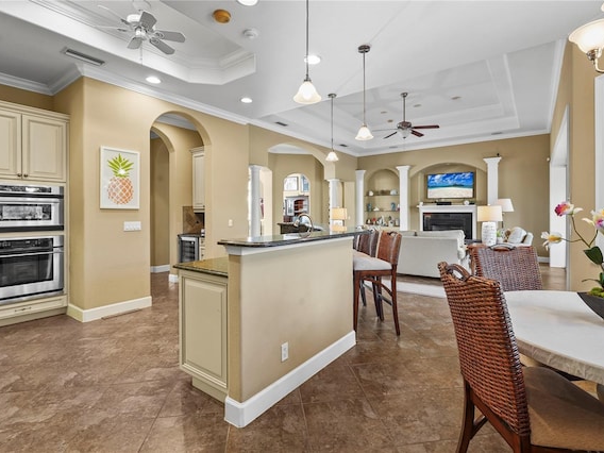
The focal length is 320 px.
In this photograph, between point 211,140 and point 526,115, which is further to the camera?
point 526,115

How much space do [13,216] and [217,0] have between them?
309 centimetres

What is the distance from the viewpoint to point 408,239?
219 inches

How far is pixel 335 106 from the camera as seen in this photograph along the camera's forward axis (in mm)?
6148

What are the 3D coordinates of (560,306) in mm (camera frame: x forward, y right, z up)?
(1433, 1204, -373)

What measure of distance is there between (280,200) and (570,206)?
864 cm

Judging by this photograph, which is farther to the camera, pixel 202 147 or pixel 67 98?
pixel 202 147

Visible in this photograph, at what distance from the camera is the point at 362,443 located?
165cm

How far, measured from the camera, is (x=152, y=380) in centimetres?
235

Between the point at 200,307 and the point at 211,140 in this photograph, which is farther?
the point at 211,140

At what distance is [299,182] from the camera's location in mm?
12143

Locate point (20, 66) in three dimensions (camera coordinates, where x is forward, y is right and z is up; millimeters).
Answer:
(3660, -3140, 1791)

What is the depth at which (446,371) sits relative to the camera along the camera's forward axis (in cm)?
239

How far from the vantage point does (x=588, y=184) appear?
8.54 ft

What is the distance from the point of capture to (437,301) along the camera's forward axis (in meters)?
4.27

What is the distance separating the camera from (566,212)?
135cm

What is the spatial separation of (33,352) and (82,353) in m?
0.44

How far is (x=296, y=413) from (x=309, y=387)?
11.6 inches

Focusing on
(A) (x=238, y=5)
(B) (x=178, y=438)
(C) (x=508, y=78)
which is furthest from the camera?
(C) (x=508, y=78)

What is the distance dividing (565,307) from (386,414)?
1136 mm

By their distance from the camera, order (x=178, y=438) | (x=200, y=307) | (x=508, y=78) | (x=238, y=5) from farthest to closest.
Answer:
(x=508, y=78), (x=238, y=5), (x=200, y=307), (x=178, y=438)

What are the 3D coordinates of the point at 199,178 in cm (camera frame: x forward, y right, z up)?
(569, -181, 86)

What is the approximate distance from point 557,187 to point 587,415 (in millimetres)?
7343
